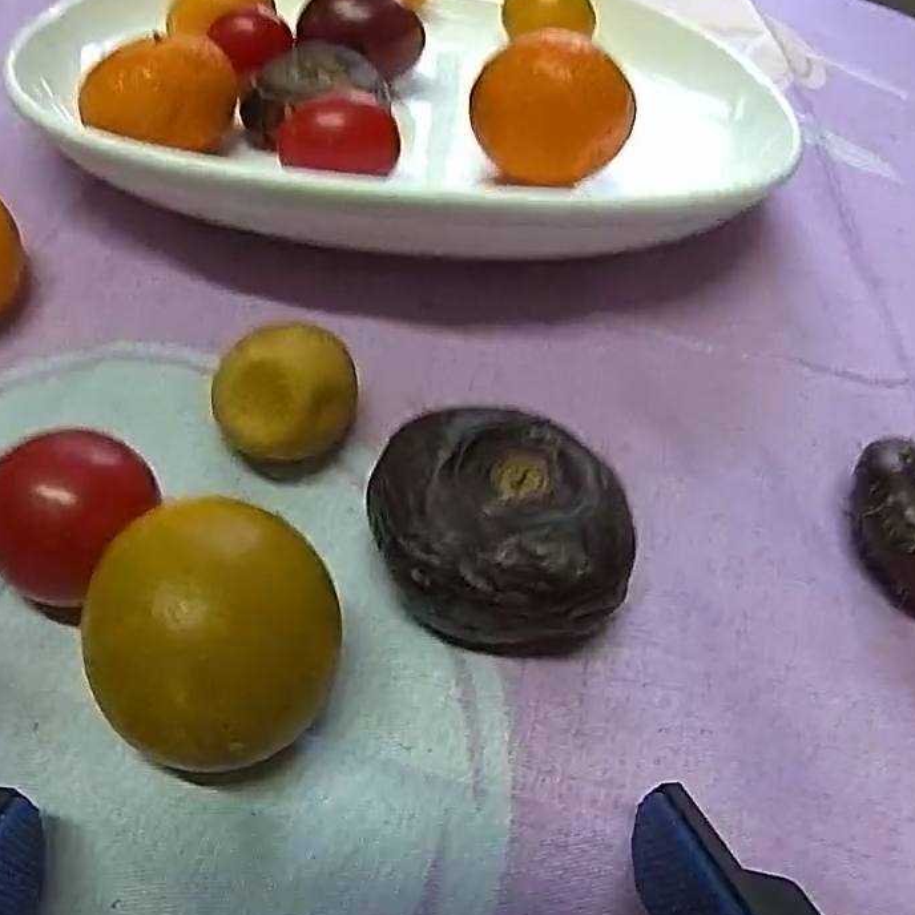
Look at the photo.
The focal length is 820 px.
Find the orange @ (553, 108) in the image. Is the red tomato @ (52, 504) to the right or left of it?
Answer: left
If the robot picked up the red tomato @ (52, 504), which way would it have to carry it in the image to reach the orange @ (553, 108), down or up?
Answer: up
Is the dark brown fruit @ (503, 523) wider than a width of 0.06 meters?
Answer: nope
To get to the dark brown fruit @ (503, 523) in this view, which way must the red tomato @ (52, 504) slide, left or right?
Answer: right
Considering only the image's vertical axis, to reach the orange @ (553, 108), which way does the dark brown fruit @ (503, 523) need to move?
Answer: up
